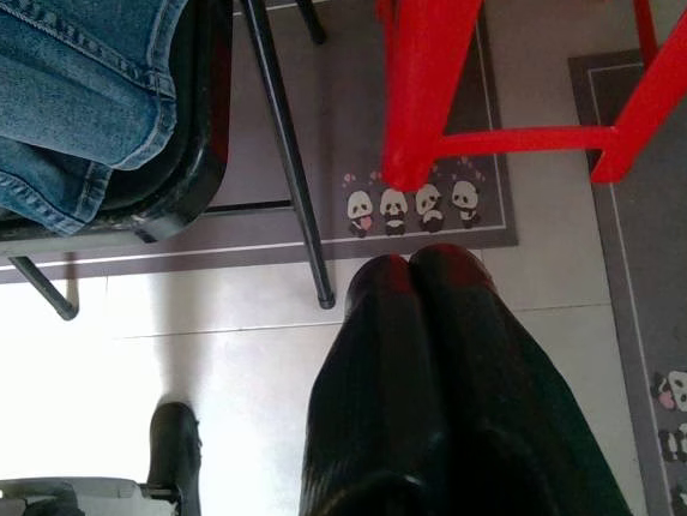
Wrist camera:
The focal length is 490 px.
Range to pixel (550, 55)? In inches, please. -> 27.3 inches
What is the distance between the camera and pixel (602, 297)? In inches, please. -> 25.0 inches
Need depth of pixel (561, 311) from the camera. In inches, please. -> 25.2 inches
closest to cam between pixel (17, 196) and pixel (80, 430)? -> pixel (17, 196)
